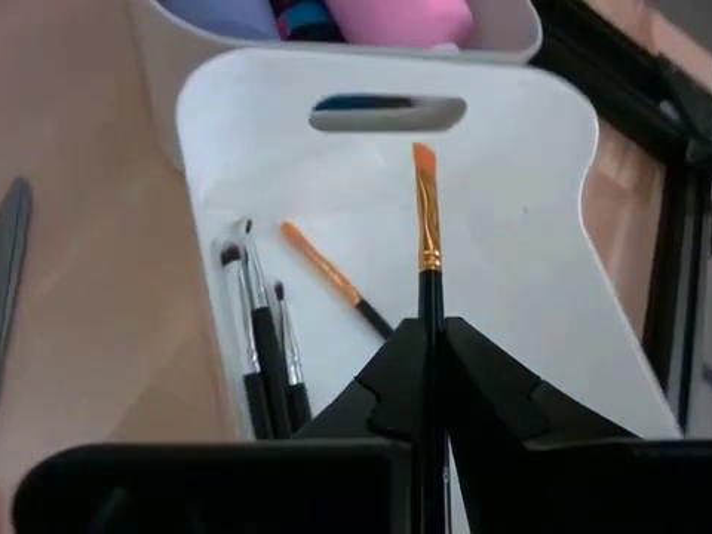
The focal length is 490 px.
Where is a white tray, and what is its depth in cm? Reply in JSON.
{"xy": [275, 171], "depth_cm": 16.5}
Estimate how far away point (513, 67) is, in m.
0.16
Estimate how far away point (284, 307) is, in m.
0.18
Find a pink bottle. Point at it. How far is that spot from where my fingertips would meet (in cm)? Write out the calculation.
Where the fingertips would meet: at (444, 348), depth ≈ 10.9 cm
Pink bottle: at (380, 31), depth ≈ 18.9 cm
Forward = object depth - fingertip depth = 18.9 - 10.9 = 8.0 cm
Right of the fingertips ≈ -1.7 cm
Down from the fingertips ≈ -11.0 cm
Straight-line distance = √(forward² + right² + down²) = √(8.0² + (-1.7)² + (-11.0)²) = 13.7 cm
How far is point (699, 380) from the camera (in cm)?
23.1
